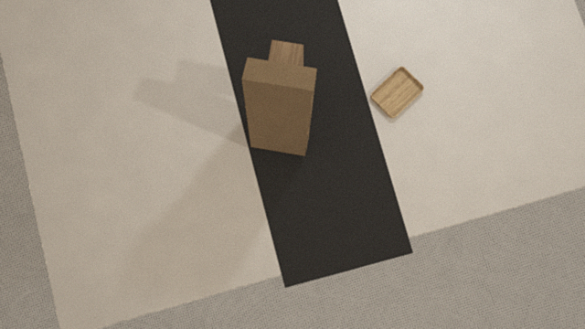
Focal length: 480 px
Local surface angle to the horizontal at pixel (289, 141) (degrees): 74
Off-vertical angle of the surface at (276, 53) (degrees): 90
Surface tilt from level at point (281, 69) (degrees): 16
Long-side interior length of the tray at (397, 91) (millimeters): 84
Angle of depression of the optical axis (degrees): 83
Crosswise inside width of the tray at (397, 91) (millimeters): 62
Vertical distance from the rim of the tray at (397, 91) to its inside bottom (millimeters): 10
